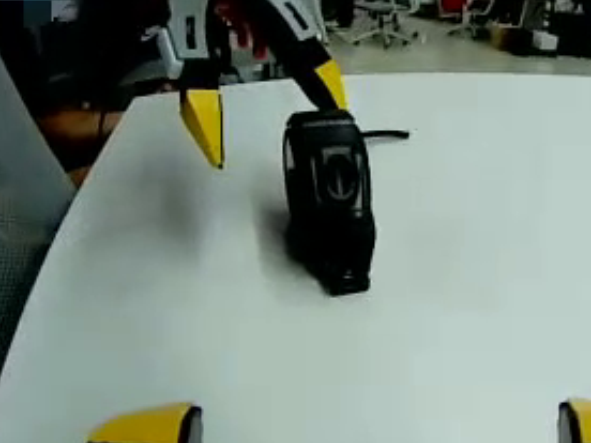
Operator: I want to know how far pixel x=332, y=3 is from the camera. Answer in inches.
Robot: 162.2 inches.
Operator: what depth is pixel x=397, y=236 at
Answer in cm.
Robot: 30.7 centimeters.
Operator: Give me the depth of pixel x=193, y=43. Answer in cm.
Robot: 29.3 centimeters.
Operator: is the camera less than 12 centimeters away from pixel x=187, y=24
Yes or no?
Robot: No.
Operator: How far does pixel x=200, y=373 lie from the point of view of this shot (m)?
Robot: 0.217 meters.
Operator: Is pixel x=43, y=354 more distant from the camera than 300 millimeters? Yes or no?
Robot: No.
